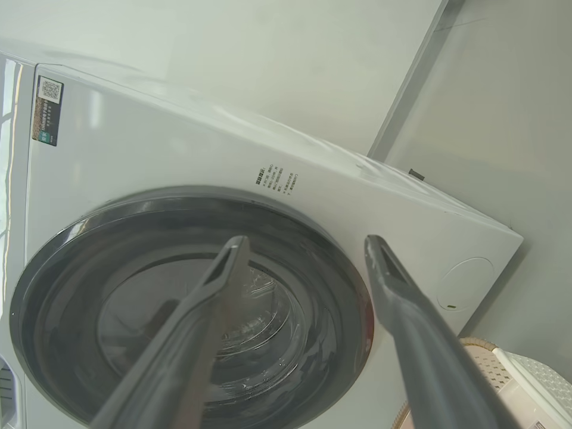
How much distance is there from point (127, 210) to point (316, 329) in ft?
1.03

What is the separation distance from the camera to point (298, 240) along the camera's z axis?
1.294 feet

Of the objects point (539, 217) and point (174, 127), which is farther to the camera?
point (539, 217)

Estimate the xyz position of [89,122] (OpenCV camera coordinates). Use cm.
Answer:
(-21.0, -9.8, 34.4)

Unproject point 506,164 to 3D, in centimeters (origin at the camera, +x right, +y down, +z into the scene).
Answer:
(46.3, -10.7, 58.2)

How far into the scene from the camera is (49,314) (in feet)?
1.29

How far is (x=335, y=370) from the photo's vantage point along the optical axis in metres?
0.48

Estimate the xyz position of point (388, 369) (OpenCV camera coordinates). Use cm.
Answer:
(19.9, 30.3, 53.7)

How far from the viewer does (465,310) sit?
506 mm

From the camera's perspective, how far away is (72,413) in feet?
1.50

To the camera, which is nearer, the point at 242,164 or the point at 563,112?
the point at 242,164

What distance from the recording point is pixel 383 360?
526 mm

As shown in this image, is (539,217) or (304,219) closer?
(304,219)

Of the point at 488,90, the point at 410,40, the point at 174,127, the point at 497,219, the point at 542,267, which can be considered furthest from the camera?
the point at 410,40

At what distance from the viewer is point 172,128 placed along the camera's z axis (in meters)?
0.35

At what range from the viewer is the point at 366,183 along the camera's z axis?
0.40 m

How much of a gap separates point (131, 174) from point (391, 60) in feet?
2.86

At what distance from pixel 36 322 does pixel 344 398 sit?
1.691ft

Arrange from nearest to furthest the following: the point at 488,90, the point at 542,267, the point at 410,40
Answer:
the point at 542,267 < the point at 488,90 < the point at 410,40

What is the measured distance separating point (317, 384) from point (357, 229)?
290mm

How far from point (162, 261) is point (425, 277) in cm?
40.1

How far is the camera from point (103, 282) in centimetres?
40.1

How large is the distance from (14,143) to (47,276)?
15.5 cm
